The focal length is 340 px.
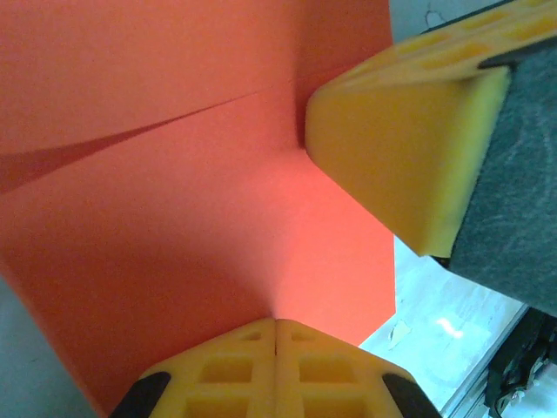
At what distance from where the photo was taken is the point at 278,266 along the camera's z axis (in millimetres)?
86

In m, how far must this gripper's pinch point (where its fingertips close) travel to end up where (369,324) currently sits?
0.044

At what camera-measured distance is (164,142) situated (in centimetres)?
6.1

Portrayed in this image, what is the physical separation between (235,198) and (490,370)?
28.1cm

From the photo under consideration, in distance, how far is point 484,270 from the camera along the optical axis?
61 millimetres

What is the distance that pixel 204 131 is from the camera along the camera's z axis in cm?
6.5

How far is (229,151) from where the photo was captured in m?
0.069

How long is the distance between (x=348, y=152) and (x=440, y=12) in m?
0.067

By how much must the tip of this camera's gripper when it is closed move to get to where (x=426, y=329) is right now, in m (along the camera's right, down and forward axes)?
(0.071, 0.021, 0.066)

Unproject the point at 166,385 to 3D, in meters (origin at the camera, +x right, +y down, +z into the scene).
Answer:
(-0.019, 0.031, 0.060)

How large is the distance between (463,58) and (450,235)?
3.0 cm

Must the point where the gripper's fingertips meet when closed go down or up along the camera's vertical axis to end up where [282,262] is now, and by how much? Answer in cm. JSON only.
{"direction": "up", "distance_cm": 2.2}

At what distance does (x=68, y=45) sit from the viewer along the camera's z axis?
49 mm

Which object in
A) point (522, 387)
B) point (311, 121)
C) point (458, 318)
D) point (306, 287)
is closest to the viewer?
point (311, 121)

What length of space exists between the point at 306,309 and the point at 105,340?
54 mm

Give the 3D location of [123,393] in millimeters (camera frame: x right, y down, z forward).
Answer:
(-31, 37, 69)

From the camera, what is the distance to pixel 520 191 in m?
0.052

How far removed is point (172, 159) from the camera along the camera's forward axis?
2.46 inches

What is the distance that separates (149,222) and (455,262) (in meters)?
0.056

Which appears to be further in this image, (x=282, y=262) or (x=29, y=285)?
(x=282, y=262)

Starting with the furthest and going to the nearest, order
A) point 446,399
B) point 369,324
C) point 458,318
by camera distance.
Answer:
point 446,399 > point 458,318 > point 369,324

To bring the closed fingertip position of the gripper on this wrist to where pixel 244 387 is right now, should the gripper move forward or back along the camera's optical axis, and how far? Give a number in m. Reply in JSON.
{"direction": "back", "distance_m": 0.034}

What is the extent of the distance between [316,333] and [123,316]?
0.141 feet

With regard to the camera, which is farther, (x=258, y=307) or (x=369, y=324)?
(x=369, y=324)

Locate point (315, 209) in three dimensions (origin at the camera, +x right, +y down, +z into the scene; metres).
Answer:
(0.011, -0.001, 0.089)

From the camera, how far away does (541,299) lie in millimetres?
62
